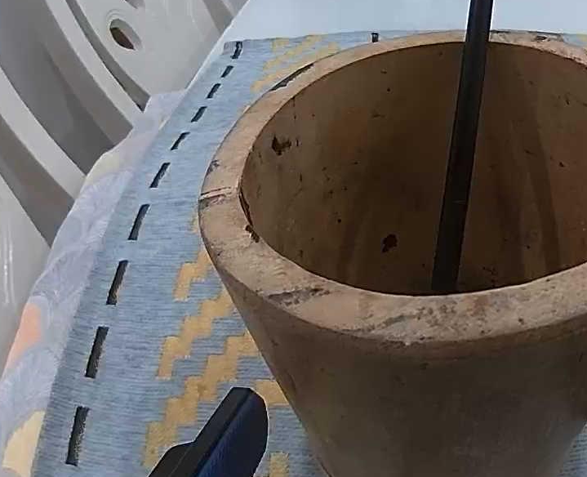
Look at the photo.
Query: Point to a brown clay pot, then give the depth in inches.
Result: (x=446, y=409), 2.8 in
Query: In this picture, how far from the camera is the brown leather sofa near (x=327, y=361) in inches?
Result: I can't spot any brown leather sofa.
